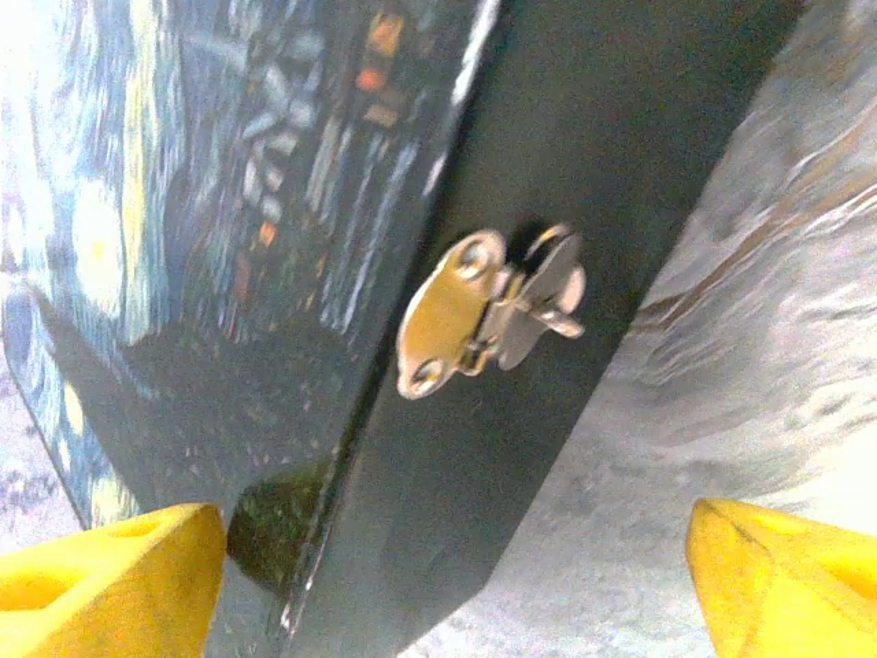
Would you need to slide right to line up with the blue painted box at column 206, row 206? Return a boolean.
False
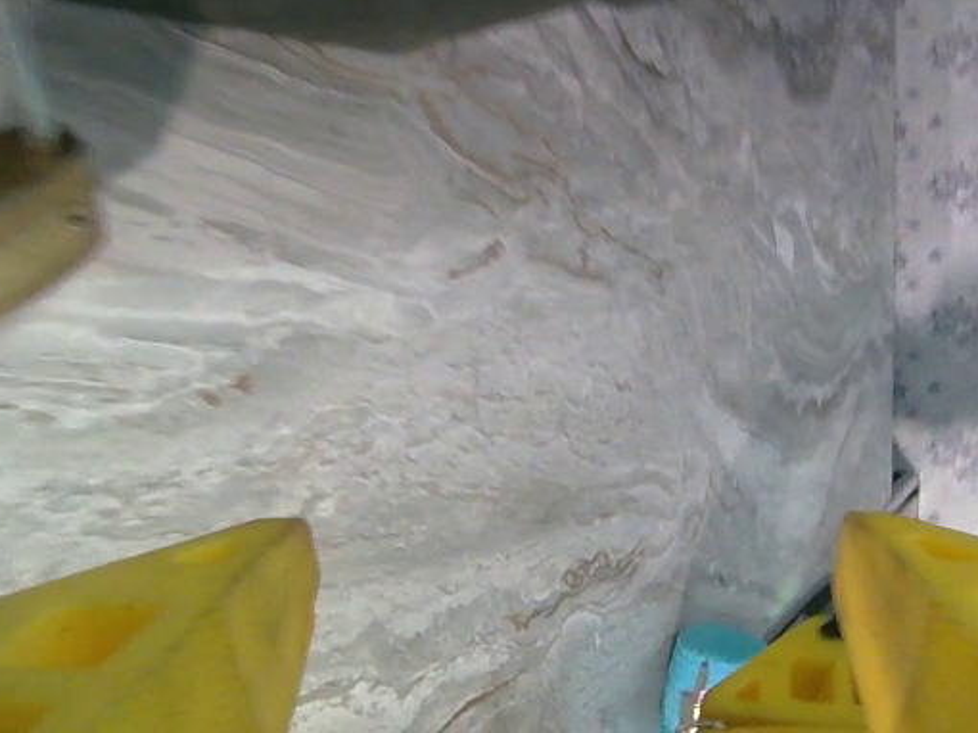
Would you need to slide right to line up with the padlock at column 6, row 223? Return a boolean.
False
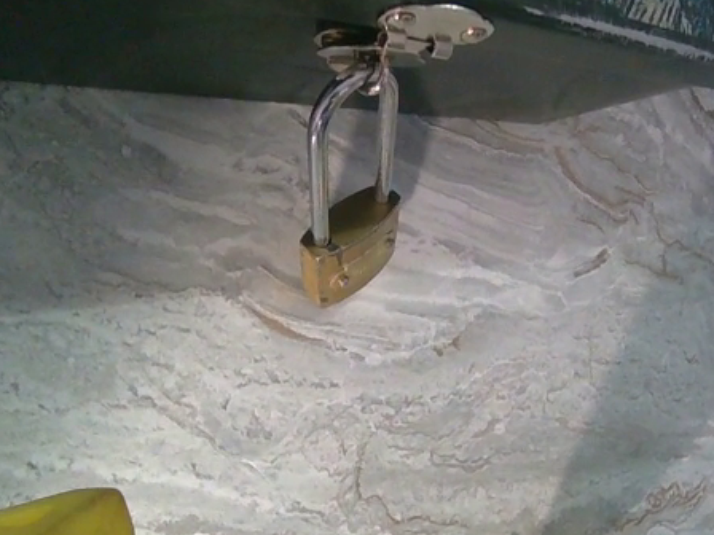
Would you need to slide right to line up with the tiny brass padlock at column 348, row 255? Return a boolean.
False
